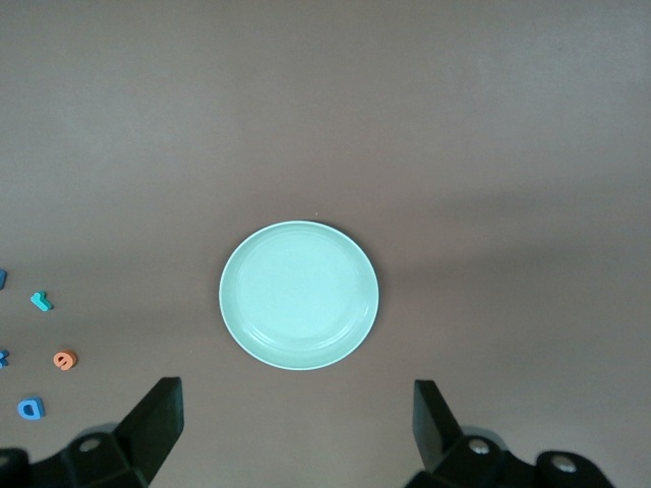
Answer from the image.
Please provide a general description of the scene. An empty, pale turquoise plate rests on a plain greyish-brown surface. Several small, colourful pieces, including blue, teal and orange ones, lie near the left edge. Two black gripper fingers are visible at the bottom of the photo.
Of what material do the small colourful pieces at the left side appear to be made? They appear to be made of plastic or foam.
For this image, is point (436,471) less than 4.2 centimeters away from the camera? No
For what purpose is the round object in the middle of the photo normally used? Serving or holding food.
